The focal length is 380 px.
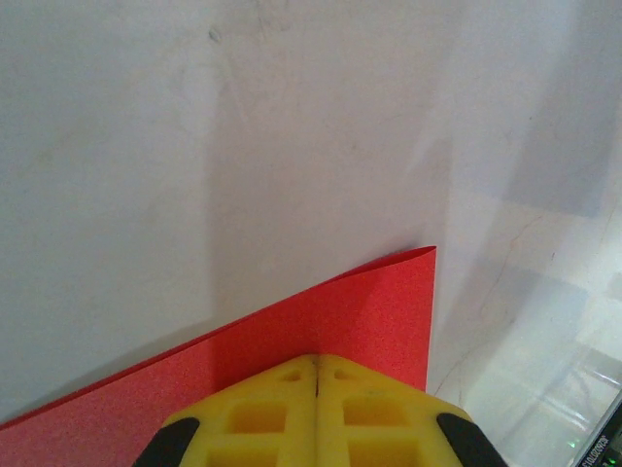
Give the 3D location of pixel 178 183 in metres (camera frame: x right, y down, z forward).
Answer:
(-0.022, -0.008, 0.062)

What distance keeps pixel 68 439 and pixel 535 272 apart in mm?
168

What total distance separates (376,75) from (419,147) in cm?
2.3

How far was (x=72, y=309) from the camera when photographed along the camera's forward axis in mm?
57

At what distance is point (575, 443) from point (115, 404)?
0.39m

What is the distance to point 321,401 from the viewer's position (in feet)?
0.23

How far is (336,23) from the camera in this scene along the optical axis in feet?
0.23

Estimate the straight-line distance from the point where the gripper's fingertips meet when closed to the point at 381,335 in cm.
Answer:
2.1

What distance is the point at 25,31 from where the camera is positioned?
4.6cm

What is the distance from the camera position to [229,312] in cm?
7.5

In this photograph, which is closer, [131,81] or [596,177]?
[131,81]

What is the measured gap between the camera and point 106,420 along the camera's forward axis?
0.07m

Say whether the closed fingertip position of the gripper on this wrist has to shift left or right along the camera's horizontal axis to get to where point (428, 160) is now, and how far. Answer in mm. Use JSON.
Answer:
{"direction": "right", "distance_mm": 28}

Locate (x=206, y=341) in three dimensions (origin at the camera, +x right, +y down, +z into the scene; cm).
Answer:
(-2.0, 2.1, 7.3)

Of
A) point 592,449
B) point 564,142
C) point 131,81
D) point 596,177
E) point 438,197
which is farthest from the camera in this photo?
point 592,449

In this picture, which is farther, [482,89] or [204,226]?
[482,89]

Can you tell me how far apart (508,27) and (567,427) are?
0.30m

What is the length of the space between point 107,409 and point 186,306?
2.1 centimetres

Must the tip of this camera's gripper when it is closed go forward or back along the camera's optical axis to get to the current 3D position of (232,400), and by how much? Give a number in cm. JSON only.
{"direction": "back", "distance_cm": 2.3}

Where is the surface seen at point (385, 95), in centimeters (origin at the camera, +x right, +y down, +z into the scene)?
(1.6, -3.0, 8.3)

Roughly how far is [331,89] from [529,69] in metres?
0.08

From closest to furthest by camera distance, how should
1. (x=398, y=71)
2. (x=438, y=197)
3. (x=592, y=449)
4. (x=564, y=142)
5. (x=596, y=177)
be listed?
1. (x=398, y=71)
2. (x=438, y=197)
3. (x=564, y=142)
4. (x=596, y=177)
5. (x=592, y=449)

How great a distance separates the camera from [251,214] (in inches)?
2.81

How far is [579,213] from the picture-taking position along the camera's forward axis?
173 millimetres

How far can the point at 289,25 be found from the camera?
0.214 feet

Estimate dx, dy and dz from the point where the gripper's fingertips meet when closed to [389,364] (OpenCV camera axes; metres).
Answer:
(0.021, 0.003, 0.015)

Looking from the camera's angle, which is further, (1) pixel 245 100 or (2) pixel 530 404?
(2) pixel 530 404
